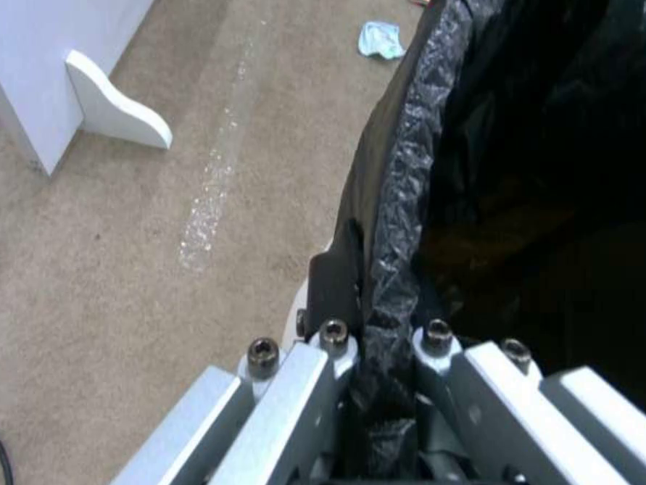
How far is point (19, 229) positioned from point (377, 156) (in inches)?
24.22

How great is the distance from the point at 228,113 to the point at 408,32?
53.9 centimetres

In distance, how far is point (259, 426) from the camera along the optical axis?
0.232 feet

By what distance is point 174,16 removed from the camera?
78.0 cm

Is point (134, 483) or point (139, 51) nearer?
point (134, 483)

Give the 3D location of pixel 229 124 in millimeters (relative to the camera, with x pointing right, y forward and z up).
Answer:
(-179, 684, 170)

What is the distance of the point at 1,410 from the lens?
0.43 m

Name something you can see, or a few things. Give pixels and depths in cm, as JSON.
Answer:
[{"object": "black bag liner", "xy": [404, 206], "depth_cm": 10.2}]

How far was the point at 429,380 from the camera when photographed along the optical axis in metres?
0.09

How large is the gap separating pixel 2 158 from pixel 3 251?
13.5 centimetres

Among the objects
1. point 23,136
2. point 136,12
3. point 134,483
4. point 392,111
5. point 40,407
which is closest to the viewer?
point 134,483

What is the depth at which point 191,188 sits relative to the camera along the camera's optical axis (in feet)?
2.00

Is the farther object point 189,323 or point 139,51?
point 139,51

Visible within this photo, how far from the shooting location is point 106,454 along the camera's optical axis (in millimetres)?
428

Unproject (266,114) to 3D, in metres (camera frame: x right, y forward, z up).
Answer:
(-0.113, 0.716, 0.193)

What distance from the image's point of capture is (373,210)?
0.10m

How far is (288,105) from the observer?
2.430 feet

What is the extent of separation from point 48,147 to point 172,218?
0.19 meters
